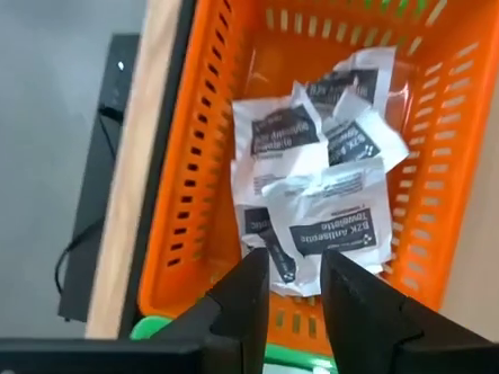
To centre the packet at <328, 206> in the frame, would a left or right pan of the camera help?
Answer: right
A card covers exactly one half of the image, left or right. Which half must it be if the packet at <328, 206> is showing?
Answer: left
